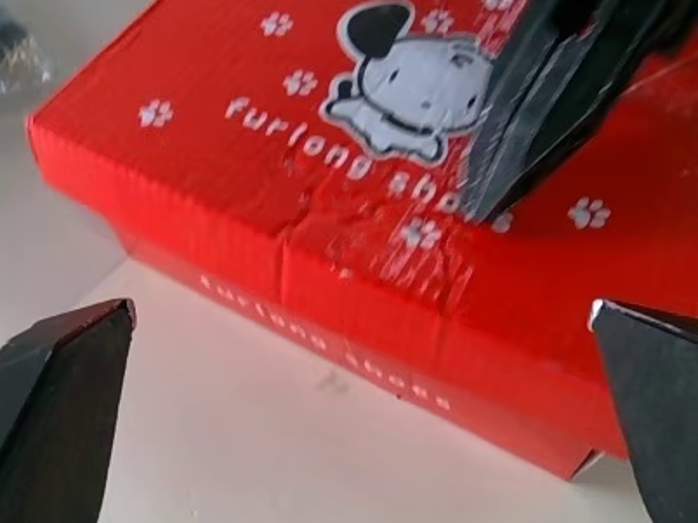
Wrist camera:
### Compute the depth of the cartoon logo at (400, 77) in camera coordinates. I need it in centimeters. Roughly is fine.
23

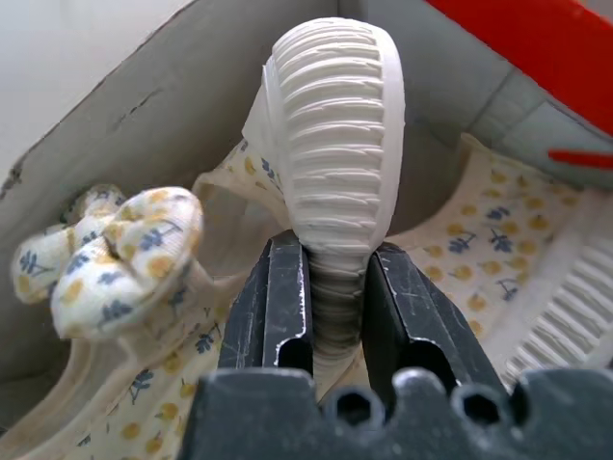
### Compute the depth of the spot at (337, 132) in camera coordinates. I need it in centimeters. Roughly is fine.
7

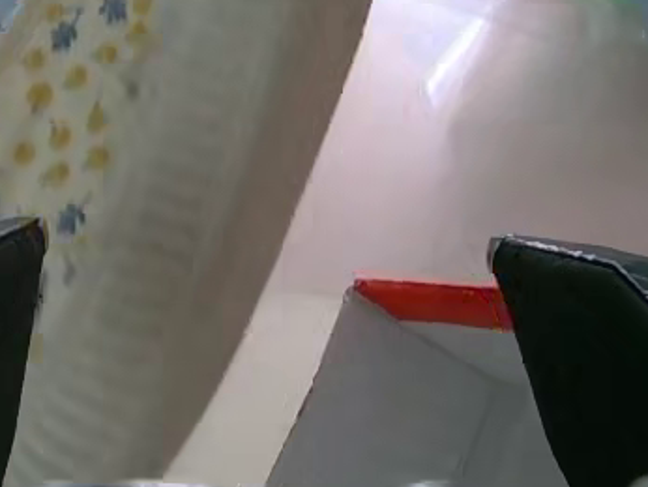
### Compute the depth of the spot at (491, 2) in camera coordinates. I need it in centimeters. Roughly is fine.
39

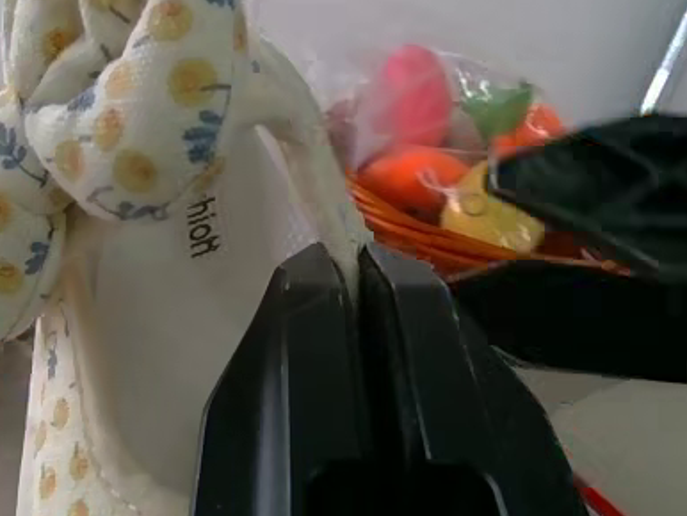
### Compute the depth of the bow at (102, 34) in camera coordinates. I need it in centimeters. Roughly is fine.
8

